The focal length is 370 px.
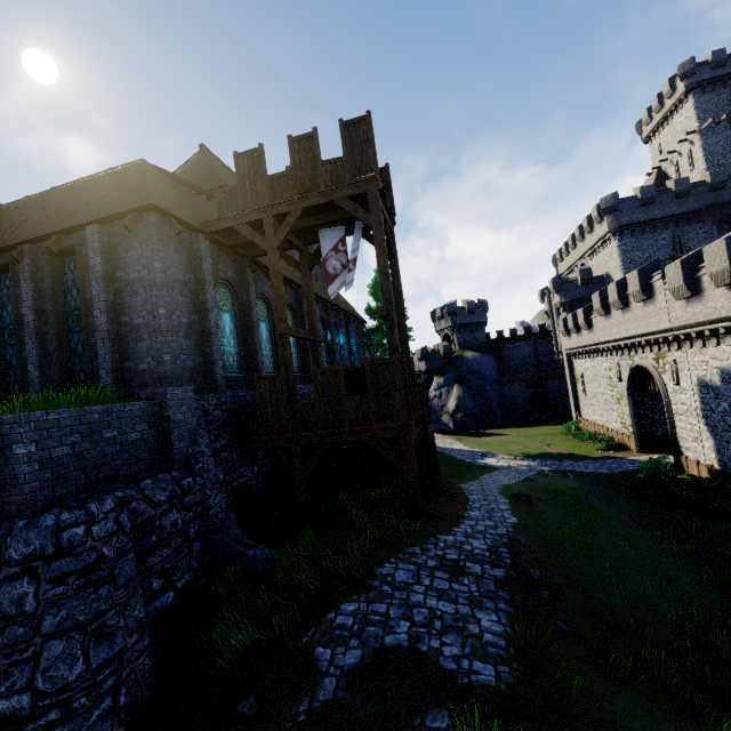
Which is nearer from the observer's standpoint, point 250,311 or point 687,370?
point 250,311

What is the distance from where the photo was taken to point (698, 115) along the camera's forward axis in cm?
4156

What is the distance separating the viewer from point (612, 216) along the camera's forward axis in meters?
38.1

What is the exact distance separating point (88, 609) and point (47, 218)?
13293 mm

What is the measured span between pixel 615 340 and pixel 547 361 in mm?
27727

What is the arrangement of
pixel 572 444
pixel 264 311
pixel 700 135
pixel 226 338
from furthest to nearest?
1. pixel 700 135
2. pixel 572 444
3. pixel 264 311
4. pixel 226 338

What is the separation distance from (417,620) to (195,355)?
10.5 metres

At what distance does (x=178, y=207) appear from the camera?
13.1 meters

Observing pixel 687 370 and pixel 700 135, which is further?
pixel 700 135

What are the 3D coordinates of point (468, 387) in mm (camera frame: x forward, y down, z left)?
(48375, 2948, -13681)

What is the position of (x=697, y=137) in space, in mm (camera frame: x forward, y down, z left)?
(41875, -26106, -38015)

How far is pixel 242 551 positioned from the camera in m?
9.47

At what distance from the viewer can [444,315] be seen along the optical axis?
54.5m

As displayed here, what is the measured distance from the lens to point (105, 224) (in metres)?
12.1

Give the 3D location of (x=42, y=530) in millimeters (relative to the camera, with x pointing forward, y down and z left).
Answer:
(6375, 2879, 5628)

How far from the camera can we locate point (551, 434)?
120ft

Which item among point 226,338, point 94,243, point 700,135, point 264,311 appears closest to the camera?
point 94,243

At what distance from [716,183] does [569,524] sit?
42.0m

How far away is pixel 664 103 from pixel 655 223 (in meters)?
21.8

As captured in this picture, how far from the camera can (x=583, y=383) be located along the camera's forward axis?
3625 centimetres

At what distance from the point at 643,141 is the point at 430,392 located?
152ft

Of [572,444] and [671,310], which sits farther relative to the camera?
[572,444]

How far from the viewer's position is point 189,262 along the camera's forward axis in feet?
43.3
